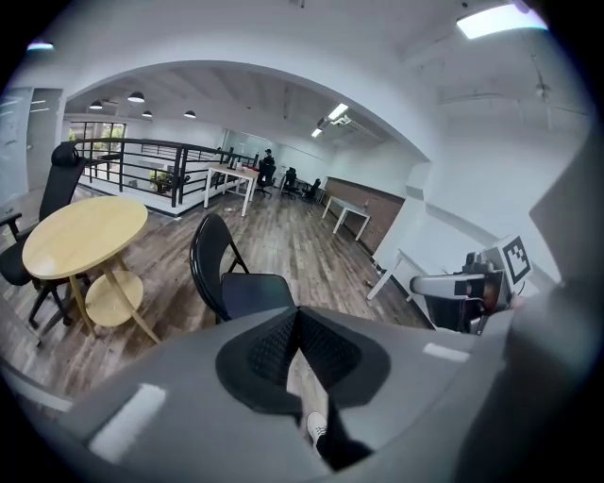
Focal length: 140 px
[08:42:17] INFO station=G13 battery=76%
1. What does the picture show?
A fisheye view from a gripper of an office space with a wood-look floor, a round wooden table, black chairs, white tables and a dark railing.
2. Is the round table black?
No, it's light wood.
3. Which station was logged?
The logged station is G13.
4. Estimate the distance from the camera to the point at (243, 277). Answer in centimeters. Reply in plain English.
It's about 78 centimetres away.
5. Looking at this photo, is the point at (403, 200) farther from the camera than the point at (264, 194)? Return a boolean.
false
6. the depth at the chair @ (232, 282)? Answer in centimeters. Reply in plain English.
Roughly 73 centimetres.
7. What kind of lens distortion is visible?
Wide fisheye distortion with dark corners
